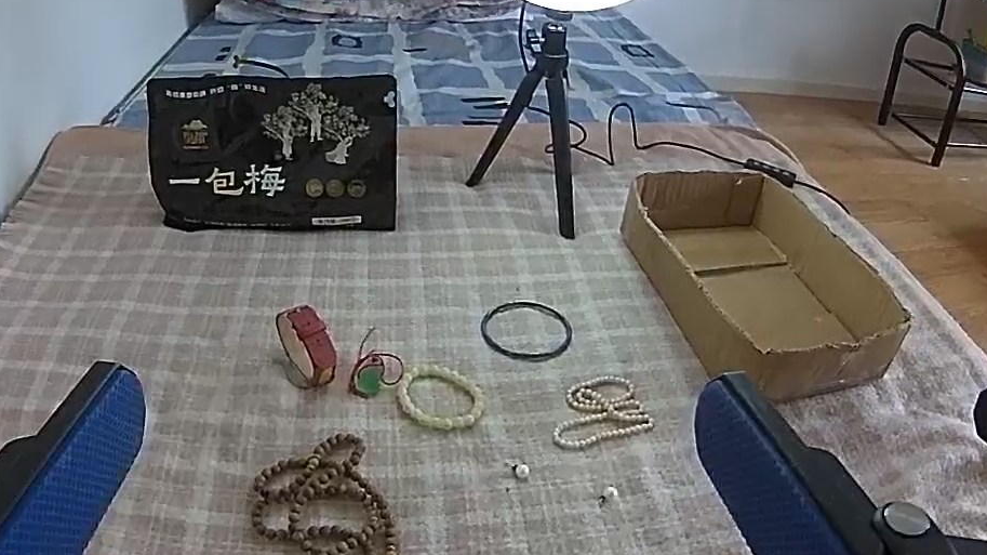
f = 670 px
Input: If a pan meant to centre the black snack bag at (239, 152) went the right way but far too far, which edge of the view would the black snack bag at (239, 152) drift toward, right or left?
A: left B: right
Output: B
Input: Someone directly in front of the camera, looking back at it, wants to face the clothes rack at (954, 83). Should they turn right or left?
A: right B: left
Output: B
